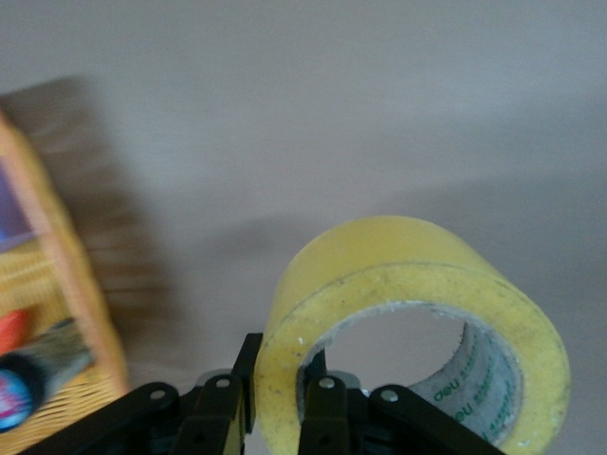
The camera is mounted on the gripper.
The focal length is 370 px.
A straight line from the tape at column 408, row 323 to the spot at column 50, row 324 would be 30.4 cm long.
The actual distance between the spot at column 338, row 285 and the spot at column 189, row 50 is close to 23.5 cm.
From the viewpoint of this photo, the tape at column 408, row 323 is 31.3 cm away.
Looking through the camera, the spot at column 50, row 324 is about 30.9 cm away.
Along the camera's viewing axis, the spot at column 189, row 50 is 27.2 cm out.
